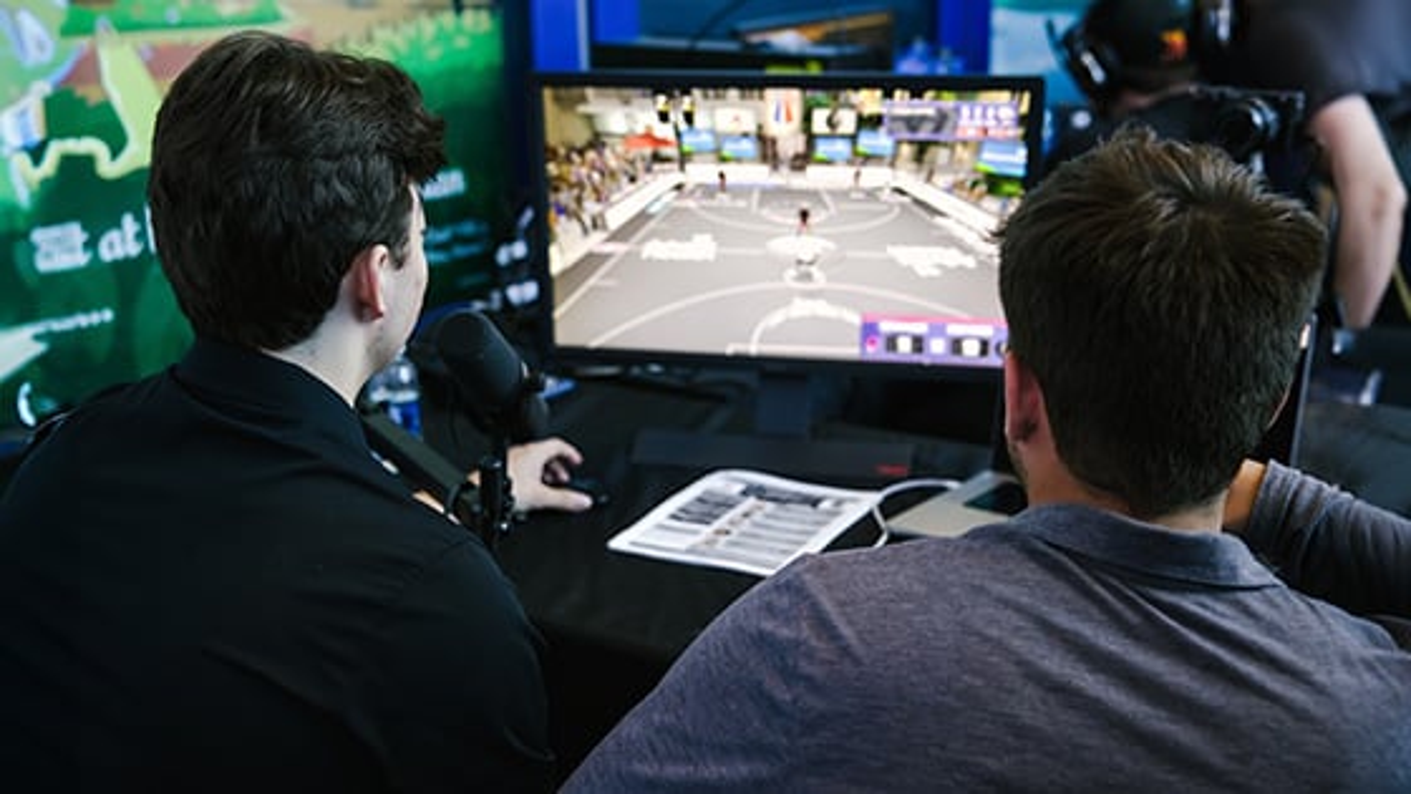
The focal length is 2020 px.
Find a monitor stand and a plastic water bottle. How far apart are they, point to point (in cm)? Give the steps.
Monitor stand: at (777, 442), depth ≈ 219.3 cm
Plastic water bottle: at (399, 394), depth ≈ 225.8 cm
Gap in the image plane ≈ 42.4 cm
Depth gap = 225.8 − 219.3 = 6.5 cm
Total distance = √(gap in the image plane² + depth gap²) = √(42.4² + 6.5²) = 42.9 cm
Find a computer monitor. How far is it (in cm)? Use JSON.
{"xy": [779, 218], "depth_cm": 211.1}
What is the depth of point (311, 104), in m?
1.543
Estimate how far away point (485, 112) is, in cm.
273.4
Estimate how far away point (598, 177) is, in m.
2.140
